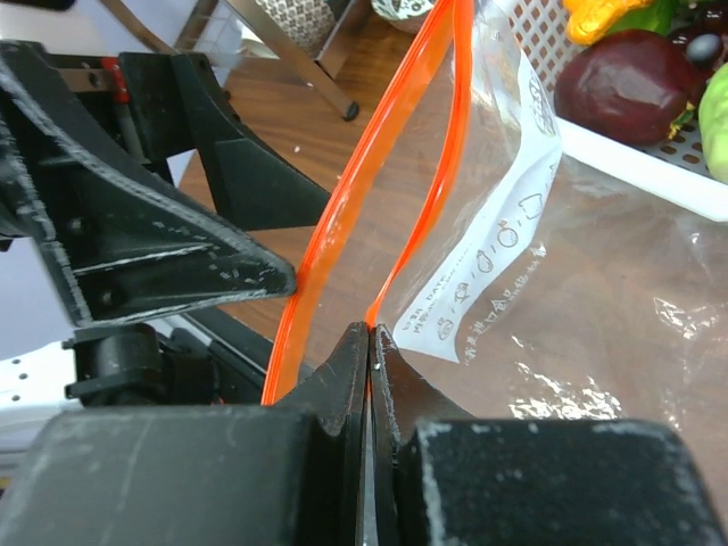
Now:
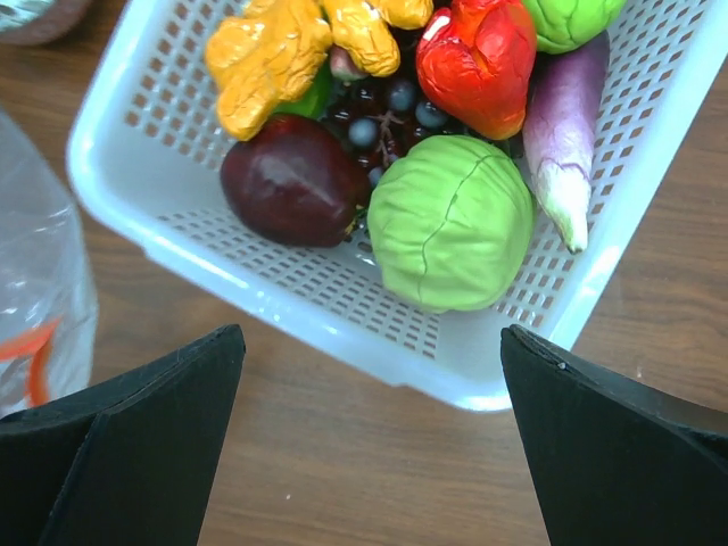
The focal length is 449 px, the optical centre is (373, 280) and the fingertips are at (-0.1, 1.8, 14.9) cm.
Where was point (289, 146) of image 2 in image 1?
[629, 46]
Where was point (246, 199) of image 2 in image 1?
[578, 95]
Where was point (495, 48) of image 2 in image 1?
out of view
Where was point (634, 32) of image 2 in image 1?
out of view
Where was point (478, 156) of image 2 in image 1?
out of view
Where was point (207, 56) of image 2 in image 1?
out of view
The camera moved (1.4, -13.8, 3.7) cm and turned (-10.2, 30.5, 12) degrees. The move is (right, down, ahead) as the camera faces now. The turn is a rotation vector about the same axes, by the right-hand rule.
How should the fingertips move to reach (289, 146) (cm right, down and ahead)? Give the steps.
Same point in image 1: (629, 46)
Lens distortion: small
Without the rotation = (629, 46) rotated by (10.2, -30.5, -12) degrees = (320, -56)
Shift in y = -56 - 146 = -202 px
Pixels from centre = -56 - 280 = -336 px
Depth = (focal length * move down - pixels from centre * move ahead) / shift = (449 * (-13.8) - (-336) * 3.7) / (-202) = (-6196.2 - (-1243.2)) / (-202) = -4953 / (-202) = 24.5 cm
Right of the camera = (x - centre x) * depth / focal length = (289 - 373) * 24.5 / 449 = -4.6 cm
Down from the camera = (y - centre y) * depth / focal length = (146 - 280) * 24.5 / 449 = -7.3 cm
Offset = (right, down, depth) - fingertips = (-4.6, -7.3, 24.5) - (-0.1, 1.8, 14.9) = (-4.5, -9.1, 9.6) cm
Between the fingers? no
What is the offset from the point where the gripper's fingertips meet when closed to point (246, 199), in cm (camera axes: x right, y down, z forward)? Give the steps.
Same point in image 1: (578, 95)
Lens distortion: small
Without the rotation = (578, 95) rotated by (10.2, -30.5, -12) degrees = (282, -6)
Shift in y = -6 - 199 = -205 px
Pixels from centre = -6 - 280 = -286 px
Depth = (focal length * move down - pixels from centre * move ahead) / shift = (449 * (-13.8) - (-286) * 3.7) / (-205) = (-6196.2 - (-1058.2)) / (-205) = -5138 / (-205) = 25.1 cm
Right of the camera = (x - centre x) * depth / focal length = (246 - 373) * 25.1 / 449 = -7.1 cm
Down from the camera = (y - centre y) * depth / focal length = (199 - 280) * 25.1 / 449 = -4.5 cm
Offset = (right, down, depth) - fingertips = (-7.1, -4.5, 25.1) - (-0.1, 1.8, 14.9) = (-7.0, -6.3, 10.2) cm
Between the fingers? no
